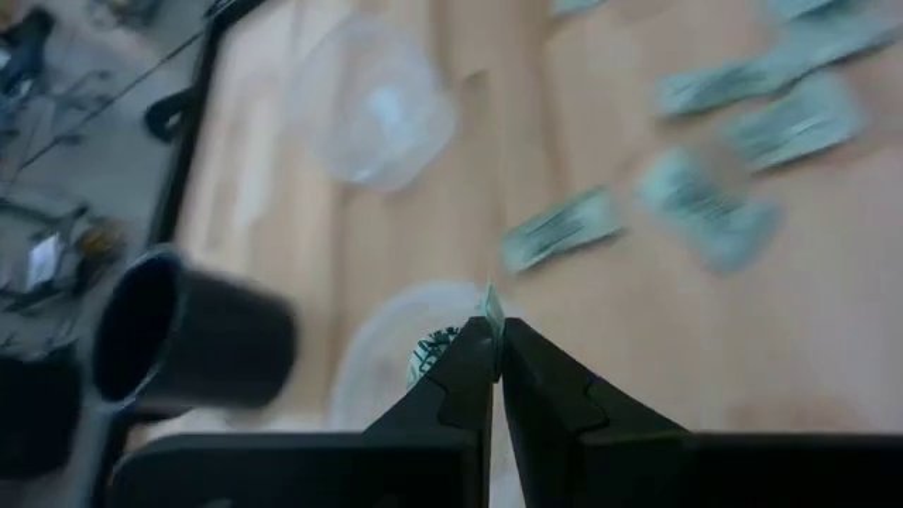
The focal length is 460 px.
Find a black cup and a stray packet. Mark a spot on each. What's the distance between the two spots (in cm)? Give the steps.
Black cup: at (195, 333), depth ≈ 25.2 cm
Stray packet: at (582, 220), depth ≈ 23.6 cm
Offset across the image ≈ 21.9 cm
Depth offset = 25.2 - 23.6 = 1.6 cm
Distance = √(offset across the image² + depth offset²) = √(21.9² + 1.6²) = 22.0 cm
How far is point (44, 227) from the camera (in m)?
3.091
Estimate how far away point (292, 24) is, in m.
0.493
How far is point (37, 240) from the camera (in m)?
3.054
